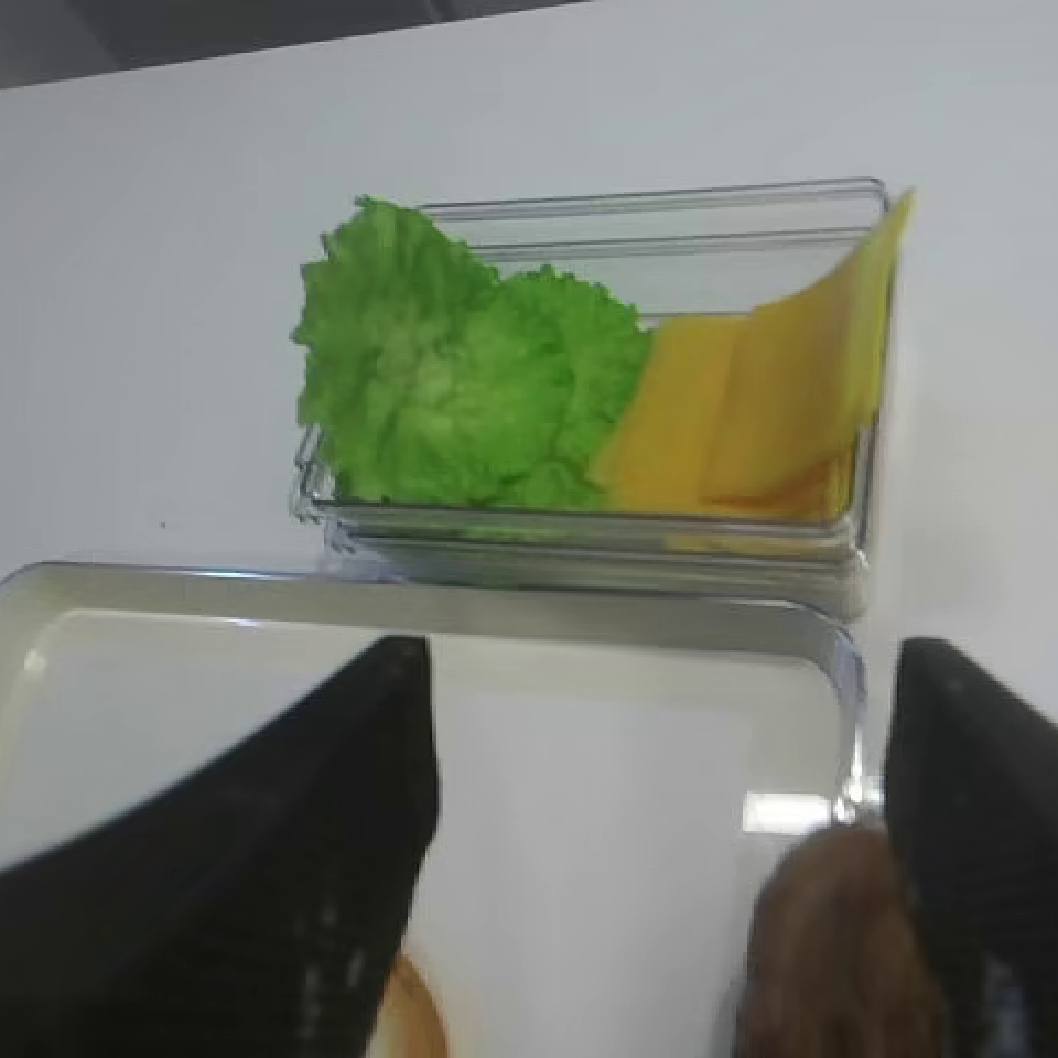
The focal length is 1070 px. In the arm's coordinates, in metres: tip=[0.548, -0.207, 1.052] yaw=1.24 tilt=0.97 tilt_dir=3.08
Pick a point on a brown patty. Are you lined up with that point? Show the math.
Brown patty: pixel (836, 957)
Spot straight below the gripper: (903, 937)
Offset right in the picture ≈ -0.014 m
Offset up in the picture ≈ -0.005 m
Picture right, in the arm's axes = (cos(yaw), sin(yaw)) = (cos(1.24), sin(1.24)) = (0.325, 0.946)
Picture up, in the arm's axes = (-sin(yaw), cos(yaw)) = (-0.946, 0.325)
Move = offset right × picture right + offset up × picture up = -0.014 × (0.325, 0.946) + (-0.005) × (-0.946, 0.325) = (0.000, -0.015) m
New position = tip + move = (0.548, -0.207) + (0.000, -0.015) = (0.548, -0.222) m
Distance to move = √(0.000² + (-0.015)²) = 0.015 m
Lined up (within 0.02 m)? 0.015 < 0.02, so yes
